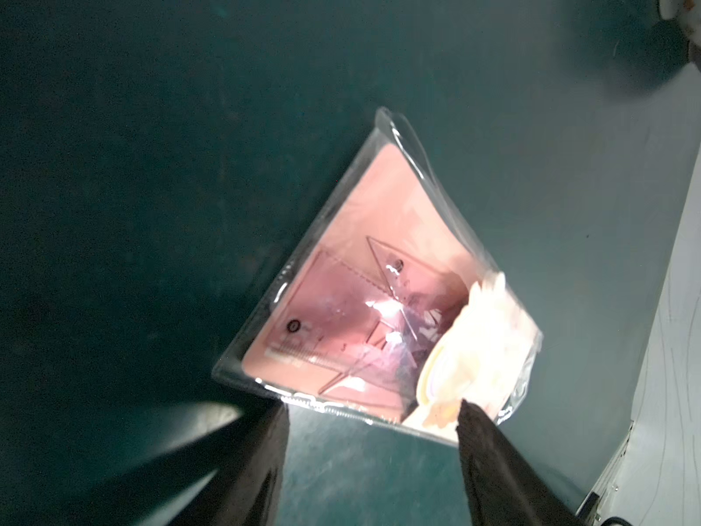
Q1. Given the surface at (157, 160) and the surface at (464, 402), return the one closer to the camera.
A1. the surface at (157, 160)

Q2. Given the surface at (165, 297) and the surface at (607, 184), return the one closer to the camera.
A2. the surface at (165, 297)

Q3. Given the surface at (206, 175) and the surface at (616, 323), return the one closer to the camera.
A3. the surface at (206, 175)

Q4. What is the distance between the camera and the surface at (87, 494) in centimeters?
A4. approximately 7.3 cm

